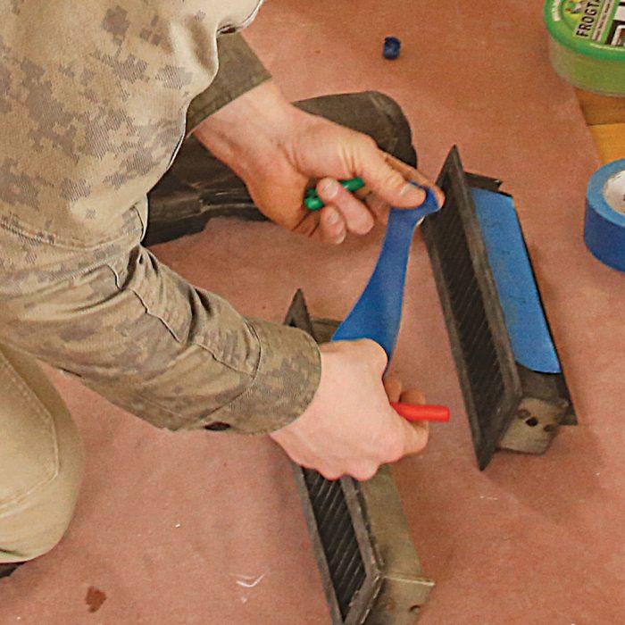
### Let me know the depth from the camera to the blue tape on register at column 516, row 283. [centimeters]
Close to 127.6 centimeters.

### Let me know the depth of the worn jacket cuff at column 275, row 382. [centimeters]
Close to 102.9 centimeters.

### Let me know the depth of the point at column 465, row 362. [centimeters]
Close to 130.7 centimeters.

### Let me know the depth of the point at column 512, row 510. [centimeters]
Close to 123.7 centimeters.

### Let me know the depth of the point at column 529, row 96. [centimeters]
Close to 156.8 centimeters.

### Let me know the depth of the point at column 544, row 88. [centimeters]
Close to 157.6 centimeters.

